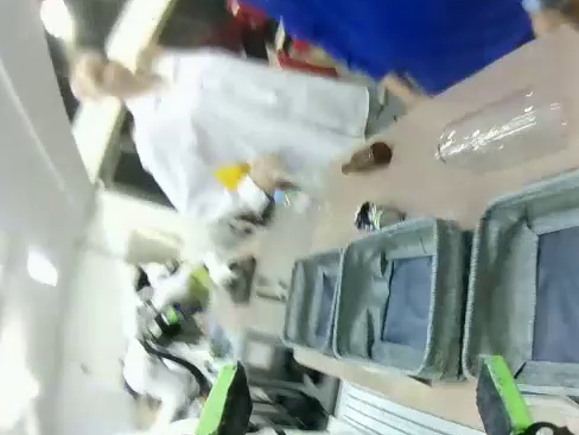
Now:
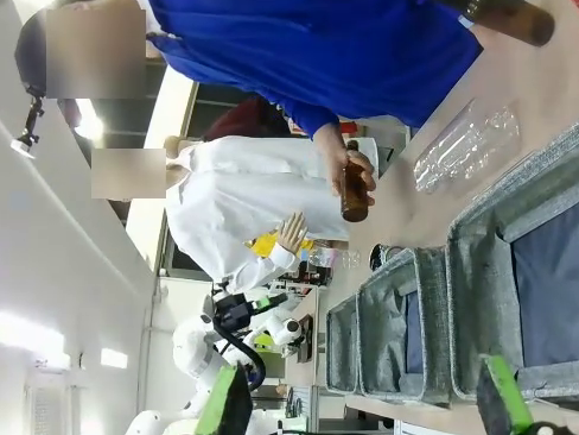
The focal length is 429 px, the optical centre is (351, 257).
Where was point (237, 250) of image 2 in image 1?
[204, 177]
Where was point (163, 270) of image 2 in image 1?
[101, 182]
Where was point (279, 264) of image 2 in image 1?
[247, 201]
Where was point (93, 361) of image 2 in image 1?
[22, 273]
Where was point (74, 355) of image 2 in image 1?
[4, 265]
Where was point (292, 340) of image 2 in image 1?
[230, 279]
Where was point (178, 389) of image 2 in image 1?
[100, 309]
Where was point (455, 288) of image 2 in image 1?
[478, 269]
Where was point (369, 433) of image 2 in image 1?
[295, 386]
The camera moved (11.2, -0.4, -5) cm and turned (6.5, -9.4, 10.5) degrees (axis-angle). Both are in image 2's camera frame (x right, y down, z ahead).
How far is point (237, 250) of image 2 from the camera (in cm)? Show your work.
Match in image 1: (204, 177)
Lens distortion: too large to triangulate
Depth by eye ≈ 134.6 cm
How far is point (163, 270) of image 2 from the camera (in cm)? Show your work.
Match in image 1: (101, 182)
Lens distortion: too large to triangulate
Depth by eye ≈ 532.7 cm
